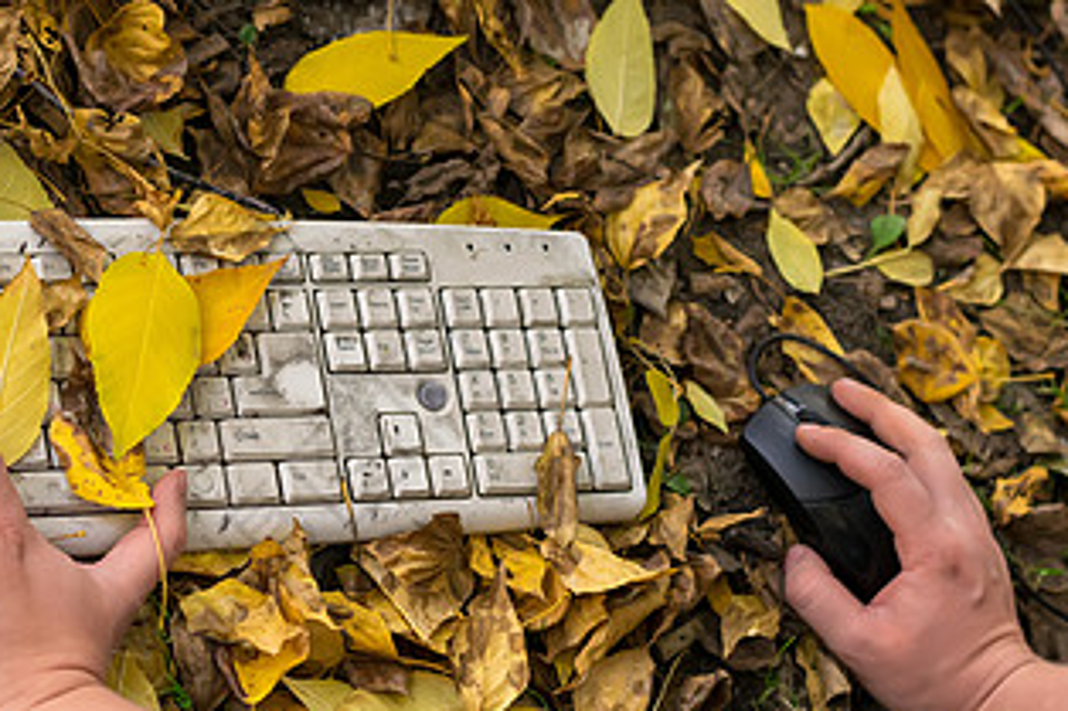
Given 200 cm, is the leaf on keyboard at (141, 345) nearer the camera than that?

Yes

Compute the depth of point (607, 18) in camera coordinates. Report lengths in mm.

About 1307 mm

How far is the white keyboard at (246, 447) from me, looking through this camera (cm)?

About 114.7 cm

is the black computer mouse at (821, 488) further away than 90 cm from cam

Yes

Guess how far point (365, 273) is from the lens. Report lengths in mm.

About 1186 mm

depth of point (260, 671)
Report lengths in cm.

About 115.0 cm

